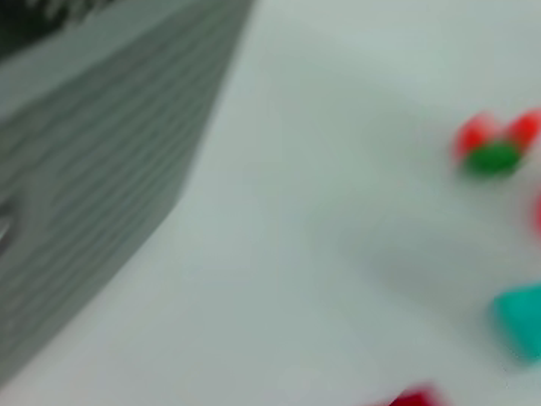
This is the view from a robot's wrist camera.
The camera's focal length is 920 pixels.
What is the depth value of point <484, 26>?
53.4 centimeters

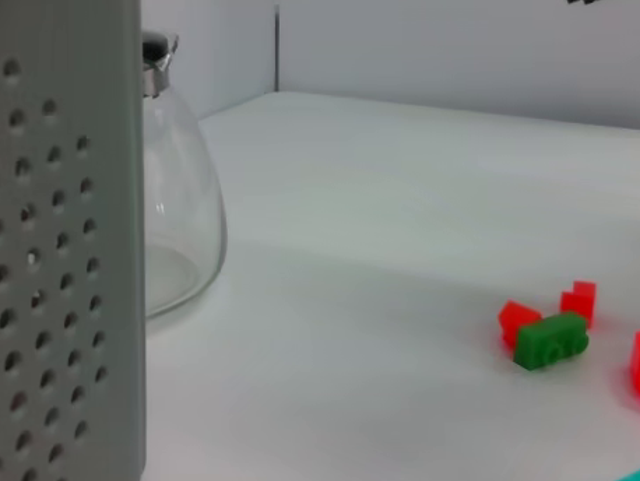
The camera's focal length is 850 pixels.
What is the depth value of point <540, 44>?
73.5 centimeters

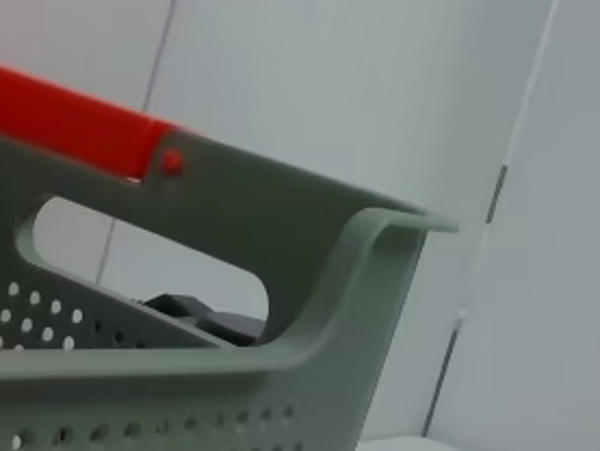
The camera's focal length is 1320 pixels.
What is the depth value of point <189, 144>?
44.6 centimeters

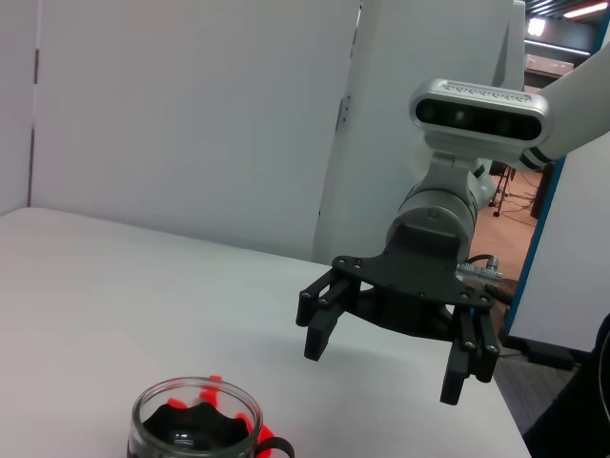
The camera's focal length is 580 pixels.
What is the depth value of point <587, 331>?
256.8 centimeters

